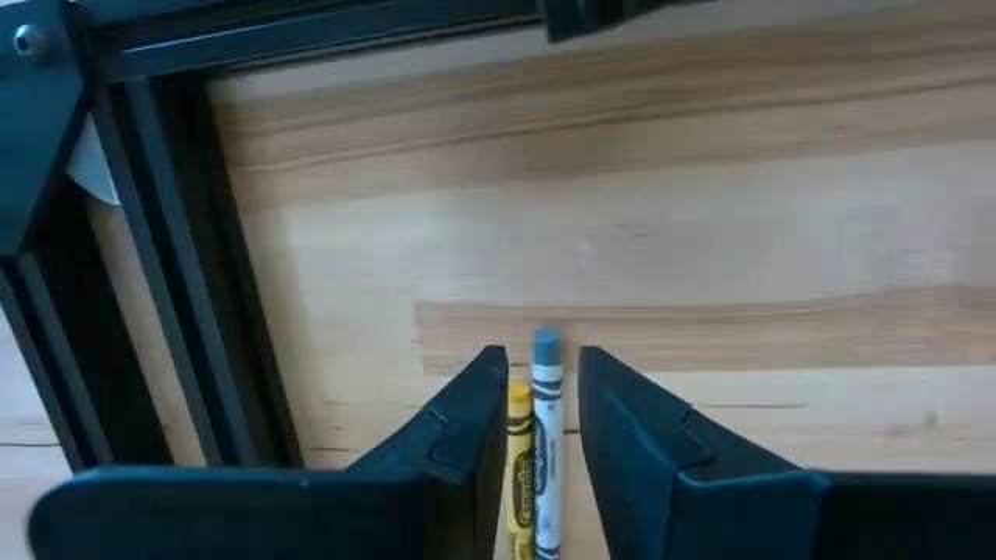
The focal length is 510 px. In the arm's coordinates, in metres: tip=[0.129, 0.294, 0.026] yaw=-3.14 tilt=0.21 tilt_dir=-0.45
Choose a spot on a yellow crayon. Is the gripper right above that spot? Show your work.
Yellow crayon: at (520, 394)
Where the gripper would land: (560, 320)
Gap right in the image ≈ -0.010 m
Gap up in the image ≈ -0.023 m
Image right, in the arm's axes = (cos(yaw), sin(yaw)) = (cos(-3.14), sin(-3.14)) = (-1.000, -0.002)
Image up, in the arm's axes = (-sin(yaw), cos(yaw)) = (0.002, -1.000)
Move = gap right * image right + gap up * image up = -0.010 * (-1.000, -0.002) + (-0.023) * (0.002, -1.000) = (0.010, 0.023) m
Target = tip + move = (0.129, 0.294) + (0.010, 0.023) = (0.139, 0.317) m
Distance to move = sqrt(0.010^2 + 0.023^2) = 0.025 m
Lined up (within 0.02 m)? 0.025 >= 0.02, so no
